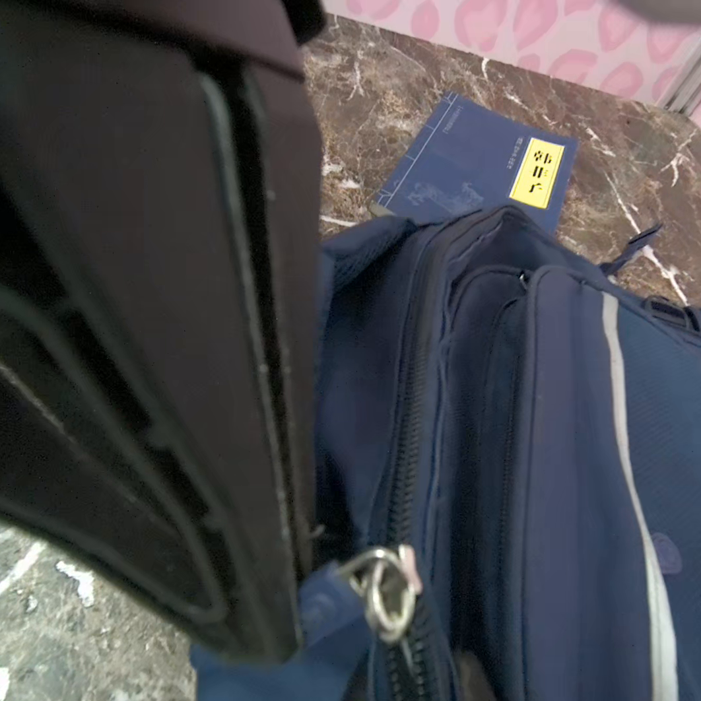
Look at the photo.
Operator: How far must I push the gripper forward so the fingertips line up with the bag at (684, 579)?
[A] 62 mm [B] 36 mm [C] 106 mm
Robot: A
Operator: how far is the hand from the blue book at (478, 160) at the finger tips
[A] 158 mm [B] 239 mm [C] 362 mm [D] 104 mm
Robot: C
Operator: Which side of the fingers is the bag at (684, 579) on, and how far over?
[A] left 107 mm [B] right 107 mm
Robot: B
